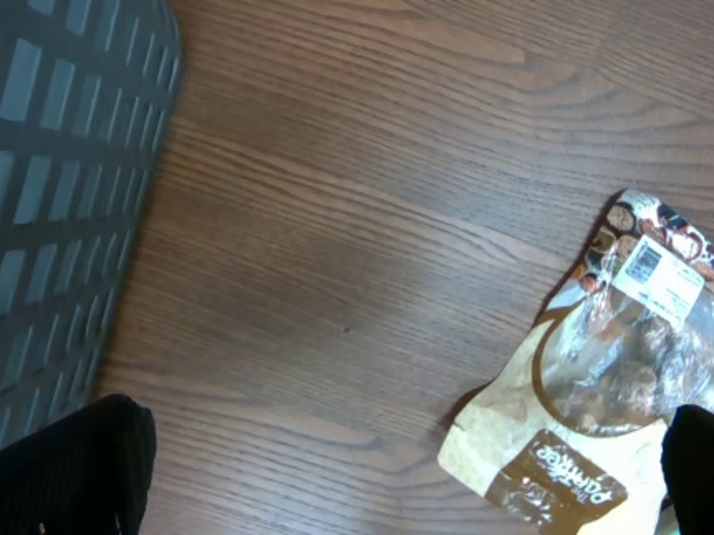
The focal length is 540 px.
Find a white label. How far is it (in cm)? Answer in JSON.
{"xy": [658, 280], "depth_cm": 34.6}
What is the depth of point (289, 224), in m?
0.365
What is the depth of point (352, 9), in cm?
35.9
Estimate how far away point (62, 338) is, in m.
0.276
